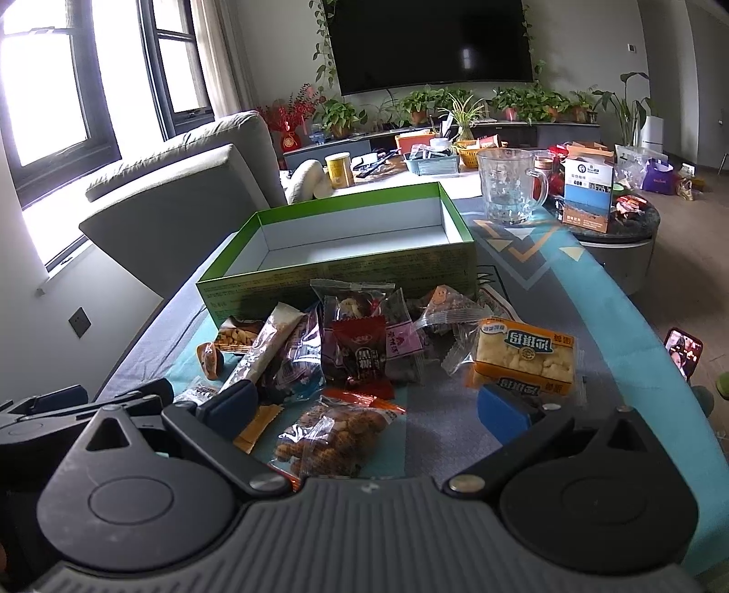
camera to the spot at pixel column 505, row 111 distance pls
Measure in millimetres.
2211 millimetres
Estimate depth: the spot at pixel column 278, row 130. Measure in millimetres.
2342 millimetres
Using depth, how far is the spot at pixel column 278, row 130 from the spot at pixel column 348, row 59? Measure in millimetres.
789 millimetres
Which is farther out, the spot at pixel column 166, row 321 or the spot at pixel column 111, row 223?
the spot at pixel column 111, row 223
